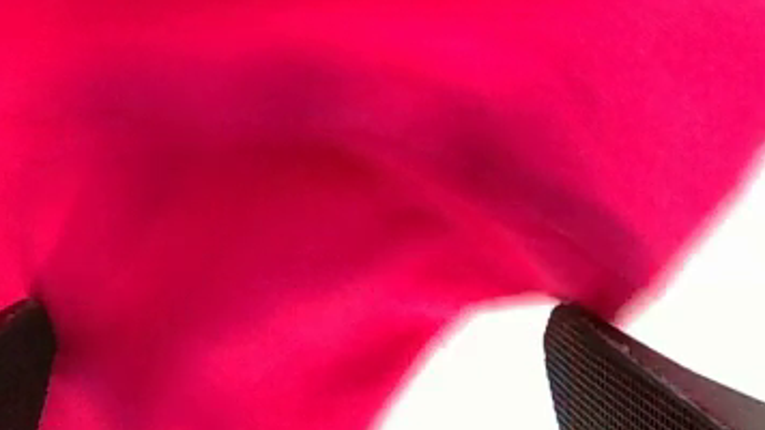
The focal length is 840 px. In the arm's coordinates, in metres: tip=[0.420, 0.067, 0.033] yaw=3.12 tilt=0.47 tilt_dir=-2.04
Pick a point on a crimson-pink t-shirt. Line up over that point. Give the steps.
Crimson-pink t-shirt: at (265, 37)
Spot straight below the gripper: (292, 320)
Gap right in the image ≈ -0.003 m
Gap up in the image ≈ 0.049 m
Image right, in the arm's axes = (cos(yaw), sin(yaw)) = (cos(3.12), sin(3.12)) = (-1.000, 0.022)
Image up, in the arm's axes = (-sin(yaw), cos(yaw)) = (-0.022, -1.000)
Move = gap right × image right + gap up × image up = -0.003 × (-1.000, 0.022) + 0.049 × (-0.022, -1.000) = (0.002, -0.049) m
Target = tip + move = (0.420, 0.067) + (0.002, -0.049) = (0.422, 0.018) m
Length of the move = √(0.002² + (-0.049)²) = 0.049 m
Lined up already (within 0.02 m)? 0.049 ≥ 0.02, so no
